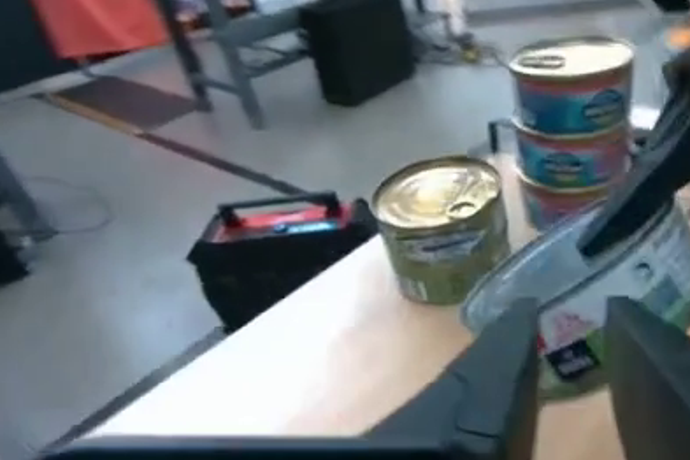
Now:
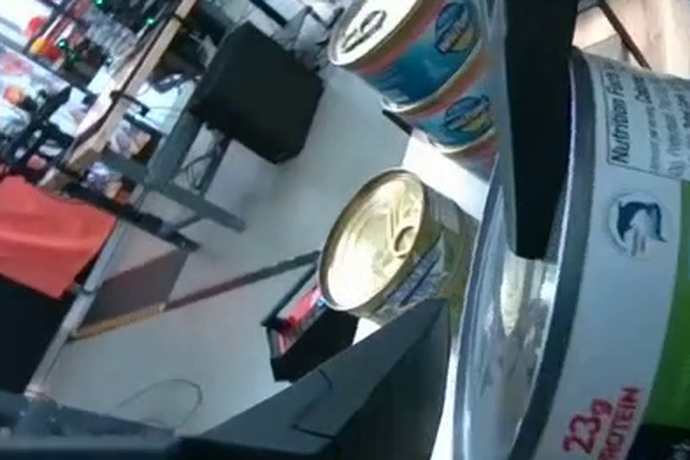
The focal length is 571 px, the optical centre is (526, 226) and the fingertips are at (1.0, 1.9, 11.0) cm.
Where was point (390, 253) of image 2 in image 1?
[445, 210]
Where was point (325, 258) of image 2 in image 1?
[389, 181]
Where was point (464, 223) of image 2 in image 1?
[504, 233]
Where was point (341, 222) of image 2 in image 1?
[418, 167]
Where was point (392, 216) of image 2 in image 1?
[462, 189]
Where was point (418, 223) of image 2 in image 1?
[480, 207]
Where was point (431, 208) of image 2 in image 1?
[495, 204]
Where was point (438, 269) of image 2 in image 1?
[468, 246]
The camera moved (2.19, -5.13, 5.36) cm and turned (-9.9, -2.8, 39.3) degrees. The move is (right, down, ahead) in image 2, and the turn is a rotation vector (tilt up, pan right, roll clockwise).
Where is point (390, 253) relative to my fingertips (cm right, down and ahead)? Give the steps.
Match in image 1: (445, 210)
Lens distortion: small
With the camera's turn undone = (445, 210) rotated by (9.9, 2.8, -39.3) degrees = (446, 164)
Disparity in y = 164 - 253 = -89 px
Pixels from centre = 164 - 226 = -62 px
Depth = (focal length · move down - pixels from centre · move ahead) / disparity = (571 · (-5.13) - (-62) · 5.36) / (-89) = (-2929.23 - (-332.32)) / (-89) = -2596.91 / (-89) = 29.2 cm
Right of the camera = (x - centre x) · depth / focal length = (390 - 526) · 29.2 / 571 = -7.0 cm
Down from the camera = (y - centre y) · depth / focal length = (253 - 226) · 29.2 / 571 = 1.4 cm
Offset = (right, down, depth) - fingertips = (-7.0, 1.4, 29.2) - (1.0, 1.9, 11.0) = (-8.0, -0.5, 18.2) cm
Between the fingers? no
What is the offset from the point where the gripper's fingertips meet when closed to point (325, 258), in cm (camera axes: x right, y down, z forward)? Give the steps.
Match in image 1: (389, 181)
Lens distortion: small
With the camera's turn undone = (389, 181) rotated by (9.9, 2.8, -39.3) degrees = (384, 178)
Disparity in y = 178 - 258 = -80 px
Pixels from centre = 178 - 226 = -48 px
Depth = (focal length · move down - pixels from centre · move ahead) / disparity = (571 · (-5.13) - (-48) · 5.36) / (-80) = (-2929.23 - (-257.28)) / (-80) = -2671.95 / (-80) = 33.4 cm
Right of the camera = (x - centre x) · depth / focal length = (325 - 526) · 33.4 / 571 = -11.8 cm
Down from the camera = (y - centre y) · depth / focal length = (258 - 226) · 33.4 / 571 = 1.9 cm
Offset = (right, down, depth) - fingertips = (-11.8, 1.9, 33.4) - (1.0, 1.9, 11.0) = (-12.8, 0.0, 22.4) cm
Between the fingers? no
